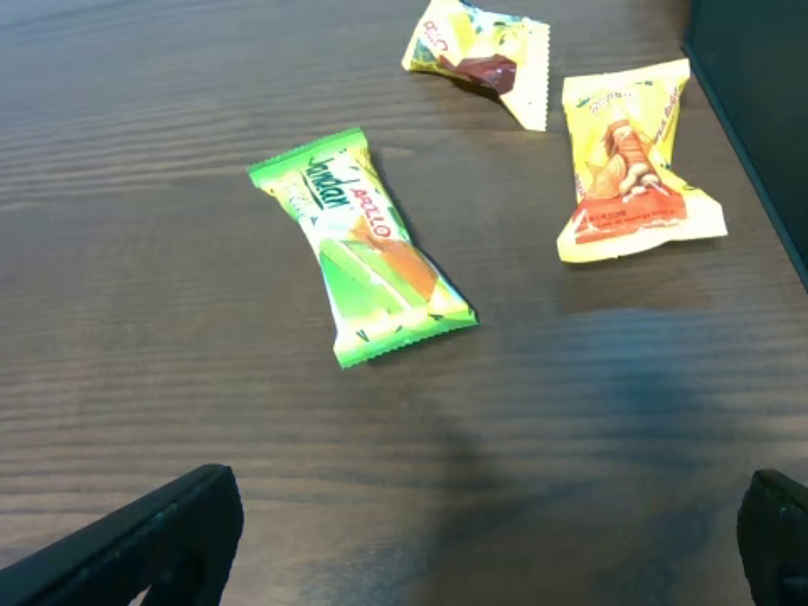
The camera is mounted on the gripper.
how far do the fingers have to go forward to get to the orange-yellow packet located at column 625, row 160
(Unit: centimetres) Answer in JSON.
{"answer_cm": 15.9}
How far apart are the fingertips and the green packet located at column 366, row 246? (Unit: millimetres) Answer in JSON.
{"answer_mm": 149}
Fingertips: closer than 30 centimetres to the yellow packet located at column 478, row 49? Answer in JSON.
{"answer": true}
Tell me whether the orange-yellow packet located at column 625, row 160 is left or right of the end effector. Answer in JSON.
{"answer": "right"}
